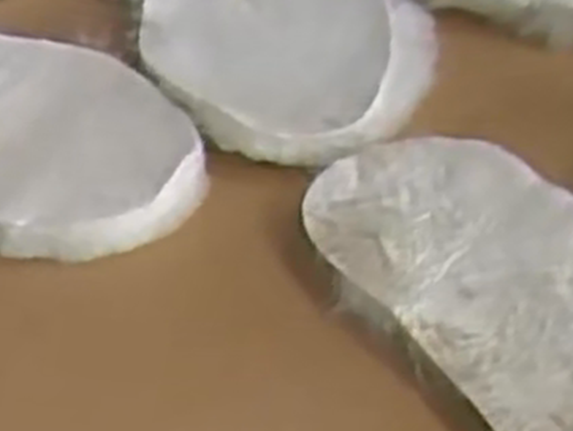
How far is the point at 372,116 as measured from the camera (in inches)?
15.62

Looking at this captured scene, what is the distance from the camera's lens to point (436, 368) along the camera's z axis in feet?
1.005

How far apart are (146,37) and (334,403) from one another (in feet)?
0.681

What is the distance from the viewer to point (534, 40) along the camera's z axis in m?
0.436

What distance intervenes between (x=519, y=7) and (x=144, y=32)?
0.147m

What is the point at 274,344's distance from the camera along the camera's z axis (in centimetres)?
34.0

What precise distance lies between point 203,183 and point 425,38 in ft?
0.330

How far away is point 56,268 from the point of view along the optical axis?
1.268 feet

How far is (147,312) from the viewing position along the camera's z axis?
14.31 inches

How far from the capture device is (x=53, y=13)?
0.560 meters

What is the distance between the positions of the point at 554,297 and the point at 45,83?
23.6 cm

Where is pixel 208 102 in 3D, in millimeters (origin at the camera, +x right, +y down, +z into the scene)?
(-28, -40, 411)

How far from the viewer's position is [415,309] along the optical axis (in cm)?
31.8

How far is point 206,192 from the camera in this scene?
1.321 ft

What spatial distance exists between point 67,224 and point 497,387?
0.158 meters

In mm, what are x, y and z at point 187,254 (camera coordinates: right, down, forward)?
(-32, 13, 381)

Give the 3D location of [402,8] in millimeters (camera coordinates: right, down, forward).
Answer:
(44, -79, 453)
